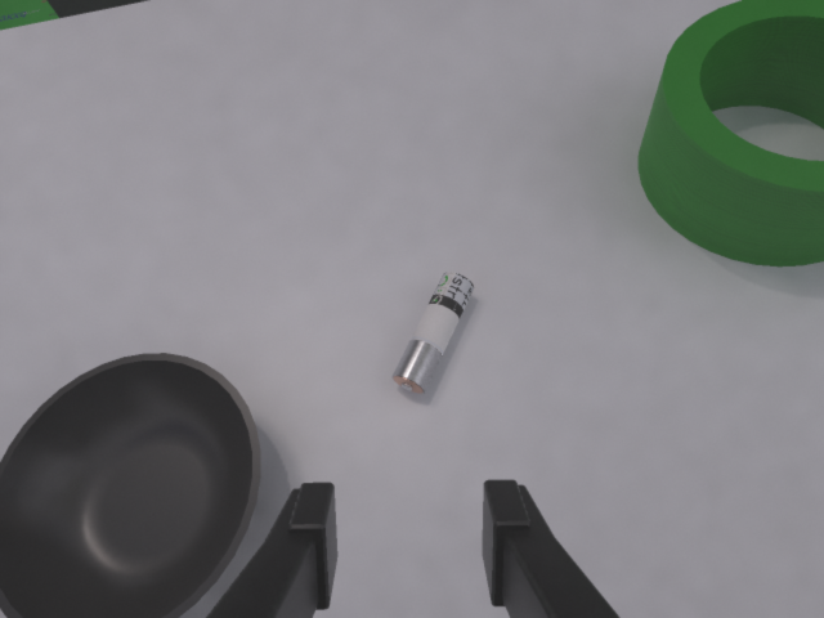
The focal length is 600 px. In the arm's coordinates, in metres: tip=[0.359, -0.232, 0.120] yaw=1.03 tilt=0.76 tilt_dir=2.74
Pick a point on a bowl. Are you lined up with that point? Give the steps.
Bowl: pixel (126, 492)
Where the gripper would land, going straight down: (447, 564)
Error right in the picture: about -0.122 m
Error up in the picture: about 0.028 m
Picture right, in the arm's axes = (cos(yaw), sin(yaw)) = (cos(1.03), sin(1.03)) = (0.515, 0.857)
Picture up, in the arm's axes = (-sin(yaw), cos(yaw)) = (-0.857, 0.515)
Move = error right * picture right + error up * picture up = -0.122 * (0.515, 0.857) + 0.028 * (-0.857, 0.515) = (-0.087, -0.090) m
Goal = tip + move = (0.359, -0.232) + (-0.087, -0.090) = (0.272, -0.322) m
Length of the move = sqrt((-0.087)^2 + (-0.090)^2) = 0.125 m
Lined up (within 0.02 m)? 0.125 >= 0.02, so no
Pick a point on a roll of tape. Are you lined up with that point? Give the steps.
Roll of tape: pixel (721, 169)
Where the gripper would land, going straight down: (447, 564)
Error right in the picture: about 0.108 m
Error up in the picture: about 0.125 m
Picture right, in the arm's axes = (cos(yaw), sin(yaw)) = (cos(1.03), sin(1.03)) = (0.515, 0.857)
Picture up, in the arm's axes = (-sin(yaw), cos(yaw)) = (-0.857, 0.515)
Move = error right * picture right + error up * picture up = 0.108 * (0.515, 0.857) + 0.125 * (-0.857, 0.515) = (-0.052, 0.157) m
Goal = tip + move = (0.359, -0.232) + (-0.052, 0.157) = (0.307, -0.075) m
Length of the move = sqrt((-0.052)^2 + 0.157^2) = 0.165 m
Lined up (within 0.02 m)? 0.165 >= 0.02, so no
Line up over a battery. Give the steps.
Battery: pixel (433, 332)
Where the gripper would land, going straight down: (447, 564)
Error right in the picture: about -0.001 m
Error up in the picture: about 0.082 m
Picture right, in the arm's axes = (cos(yaw), sin(yaw)) = (cos(1.03), sin(1.03)) = (0.515, 0.857)
Picture up, in the arm's axes = (-sin(yaw), cos(yaw)) = (-0.857, 0.515)
Move = error right * picture right + error up * picture up = -0.001 * (0.515, 0.857) + 0.082 * (-0.857, 0.515) = (-0.071, 0.041) m
Goal = tip + move = (0.359, -0.232) + (-0.071, 0.041) = (0.288, -0.191) m
Length of the move = sqrt((-0.071)^2 + 0.041^2) = 0.082 m
Lined up before moving (within 0.02 m)? 0.082 >= 0.02, so no
